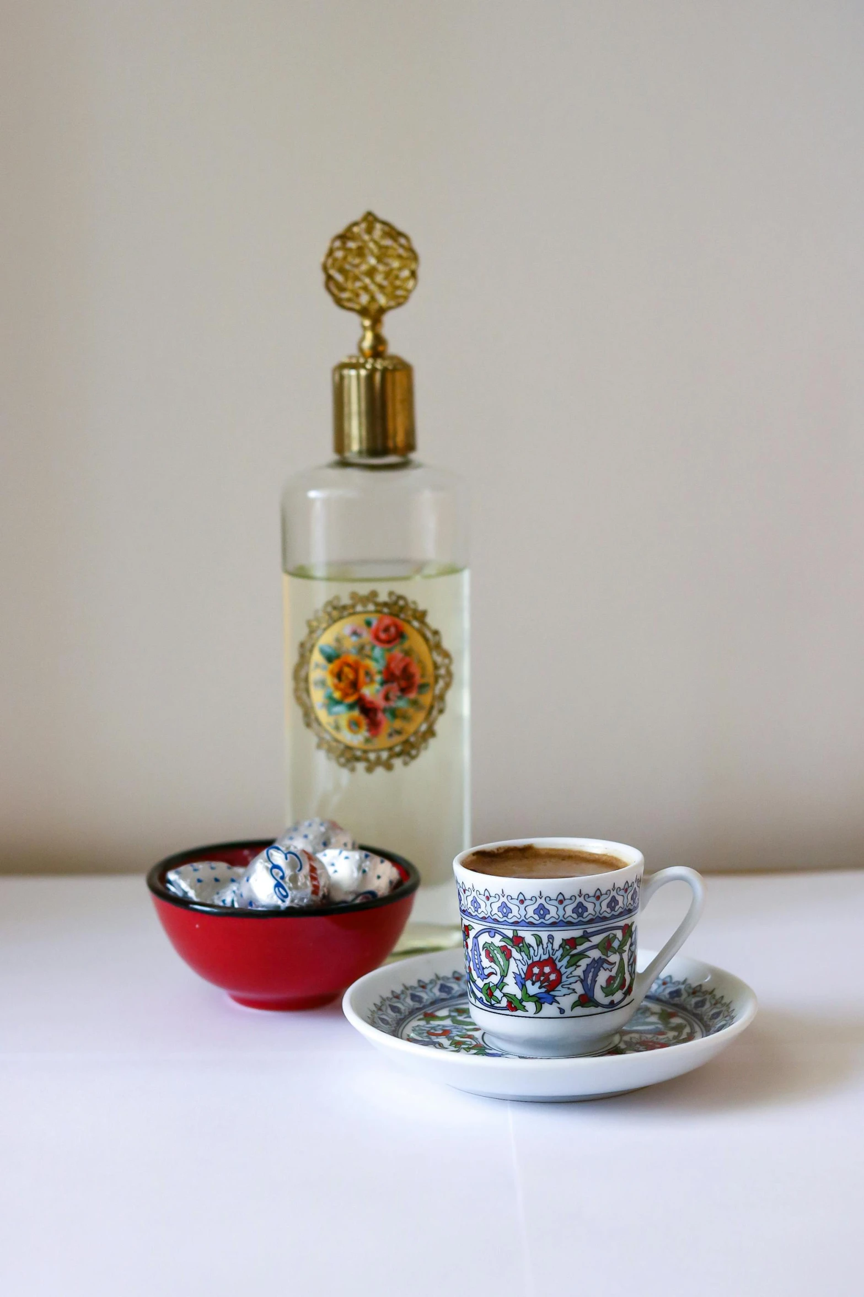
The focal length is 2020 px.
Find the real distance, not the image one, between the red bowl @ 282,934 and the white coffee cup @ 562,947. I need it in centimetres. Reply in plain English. ~9.1 cm
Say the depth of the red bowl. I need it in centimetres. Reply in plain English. Close to 60.6 cm.
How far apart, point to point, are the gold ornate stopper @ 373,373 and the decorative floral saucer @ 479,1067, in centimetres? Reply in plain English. ~25.1 cm
